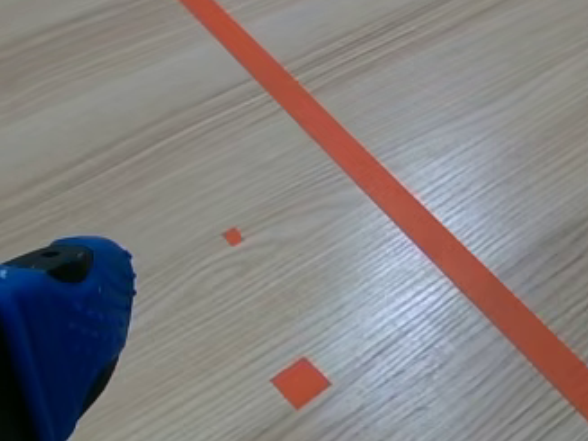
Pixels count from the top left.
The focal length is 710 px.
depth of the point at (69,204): 388 millimetres
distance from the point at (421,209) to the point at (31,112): 236 millimetres
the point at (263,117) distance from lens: 417 millimetres
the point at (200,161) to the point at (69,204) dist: 73 millimetres
